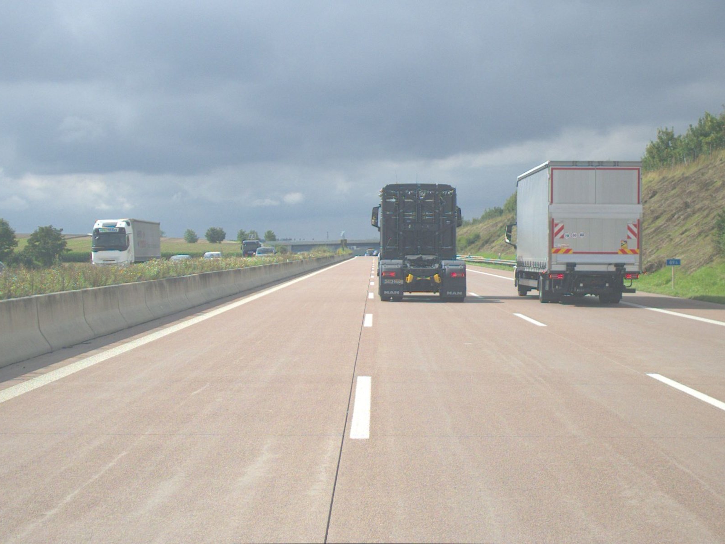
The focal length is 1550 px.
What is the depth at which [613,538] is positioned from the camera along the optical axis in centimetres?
823

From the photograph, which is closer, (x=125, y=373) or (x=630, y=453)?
(x=630, y=453)

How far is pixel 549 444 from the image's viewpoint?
1210 cm

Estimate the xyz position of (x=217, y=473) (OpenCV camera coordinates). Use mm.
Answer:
(-985, 1353, 10514)

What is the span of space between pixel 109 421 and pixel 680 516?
611cm

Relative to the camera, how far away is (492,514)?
353 inches

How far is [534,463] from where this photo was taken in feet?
35.7

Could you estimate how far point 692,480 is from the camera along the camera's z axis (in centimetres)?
1030

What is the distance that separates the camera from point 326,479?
10.2m

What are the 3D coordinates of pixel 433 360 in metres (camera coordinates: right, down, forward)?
(0.95, 1.18, 20.87)

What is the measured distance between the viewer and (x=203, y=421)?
1357 cm

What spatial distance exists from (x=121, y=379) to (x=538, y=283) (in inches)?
1322

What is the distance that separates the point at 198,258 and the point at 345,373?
995 inches

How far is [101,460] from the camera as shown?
1104cm

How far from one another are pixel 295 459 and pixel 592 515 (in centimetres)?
285

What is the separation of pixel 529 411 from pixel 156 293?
18976 mm

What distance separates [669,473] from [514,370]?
8.66m

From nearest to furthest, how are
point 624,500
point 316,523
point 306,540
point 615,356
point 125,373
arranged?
point 306,540 < point 316,523 < point 624,500 < point 125,373 < point 615,356

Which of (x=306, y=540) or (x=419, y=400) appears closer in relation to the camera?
(x=306, y=540)

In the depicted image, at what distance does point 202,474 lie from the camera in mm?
10451

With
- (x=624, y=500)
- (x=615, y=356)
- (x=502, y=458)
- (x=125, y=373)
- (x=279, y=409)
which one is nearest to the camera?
(x=624, y=500)

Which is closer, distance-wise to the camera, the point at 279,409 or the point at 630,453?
the point at 630,453

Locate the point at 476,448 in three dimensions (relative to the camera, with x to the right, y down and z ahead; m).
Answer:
(0.86, 1.33, 11.83)
